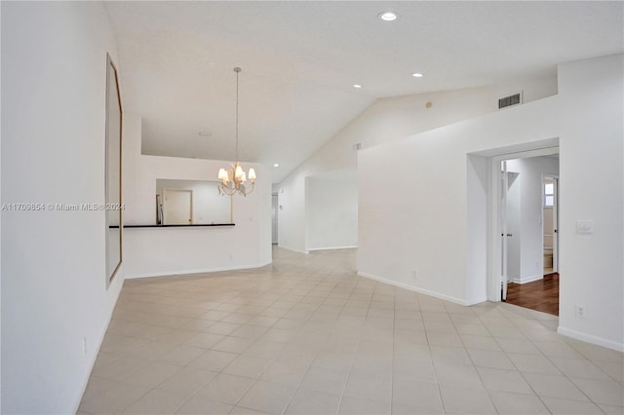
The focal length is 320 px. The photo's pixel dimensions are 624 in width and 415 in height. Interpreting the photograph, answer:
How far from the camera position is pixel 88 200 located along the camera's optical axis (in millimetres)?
2498

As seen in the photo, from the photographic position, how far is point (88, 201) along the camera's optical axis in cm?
250

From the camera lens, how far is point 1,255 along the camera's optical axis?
1143mm

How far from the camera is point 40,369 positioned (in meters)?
1.48

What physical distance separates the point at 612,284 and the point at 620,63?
2.10 meters

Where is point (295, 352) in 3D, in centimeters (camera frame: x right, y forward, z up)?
(-15, 292, -133)

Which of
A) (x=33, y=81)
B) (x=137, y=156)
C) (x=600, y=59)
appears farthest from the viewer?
(x=137, y=156)

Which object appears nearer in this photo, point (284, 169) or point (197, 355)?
point (197, 355)

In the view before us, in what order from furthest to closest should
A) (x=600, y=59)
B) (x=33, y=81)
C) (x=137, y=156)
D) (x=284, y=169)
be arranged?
(x=284, y=169) → (x=137, y=156) → (x=600, y=59) → (x=33, y=81)

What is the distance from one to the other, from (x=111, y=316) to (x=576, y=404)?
4.54m

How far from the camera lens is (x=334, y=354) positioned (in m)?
2.88

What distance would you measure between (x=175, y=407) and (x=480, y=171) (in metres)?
4.54

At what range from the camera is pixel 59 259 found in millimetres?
1769

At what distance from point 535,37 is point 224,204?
20.1 feet

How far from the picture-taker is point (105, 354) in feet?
9.36

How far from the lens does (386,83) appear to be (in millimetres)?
5027

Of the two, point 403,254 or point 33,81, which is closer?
point 33,81

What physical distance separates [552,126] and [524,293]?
280 cm

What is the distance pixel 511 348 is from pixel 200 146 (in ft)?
24.0

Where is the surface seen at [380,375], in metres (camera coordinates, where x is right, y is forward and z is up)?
(0.54, 2.51, -1.32)

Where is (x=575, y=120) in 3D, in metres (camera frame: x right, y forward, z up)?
(2.72, 3.28, 0.90)

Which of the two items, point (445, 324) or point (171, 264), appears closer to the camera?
point (445, 324)

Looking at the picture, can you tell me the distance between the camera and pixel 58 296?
5.74ft
